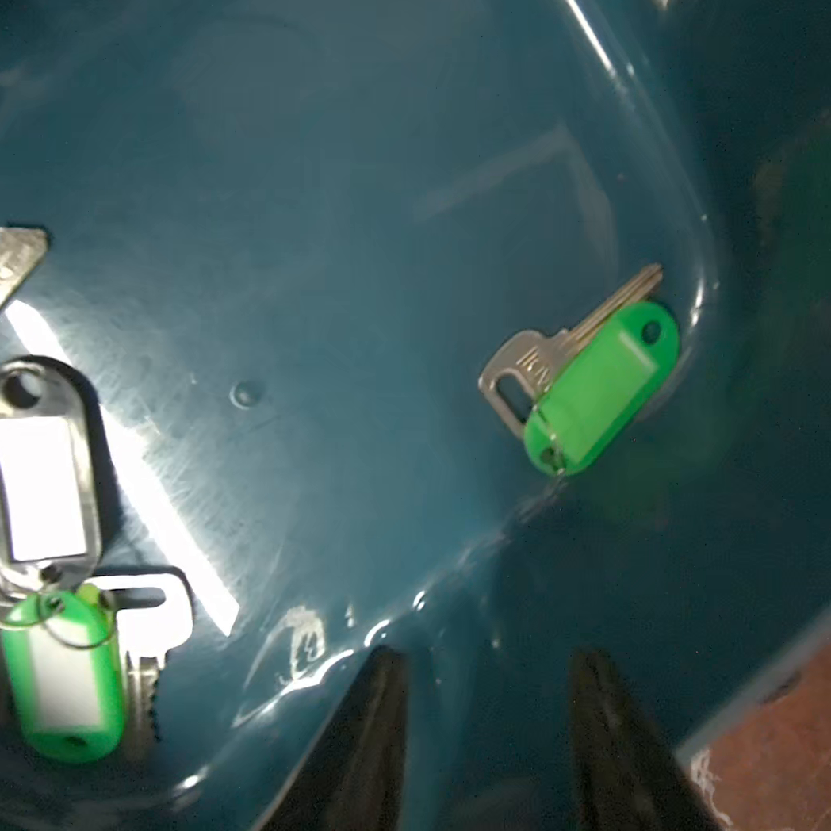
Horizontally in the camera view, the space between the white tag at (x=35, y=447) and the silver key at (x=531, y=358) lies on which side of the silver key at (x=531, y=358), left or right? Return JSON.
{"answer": "left"}
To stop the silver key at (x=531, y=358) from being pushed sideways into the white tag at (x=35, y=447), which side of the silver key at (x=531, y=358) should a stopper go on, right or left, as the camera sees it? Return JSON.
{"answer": "left"}
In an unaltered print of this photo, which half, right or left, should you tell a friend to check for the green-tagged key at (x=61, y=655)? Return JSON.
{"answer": "left"}
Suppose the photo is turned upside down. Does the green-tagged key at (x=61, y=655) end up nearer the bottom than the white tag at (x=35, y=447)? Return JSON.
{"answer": "no"}
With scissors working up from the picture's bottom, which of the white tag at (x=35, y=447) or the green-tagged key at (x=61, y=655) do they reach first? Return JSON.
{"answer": "the green-tagged key"}
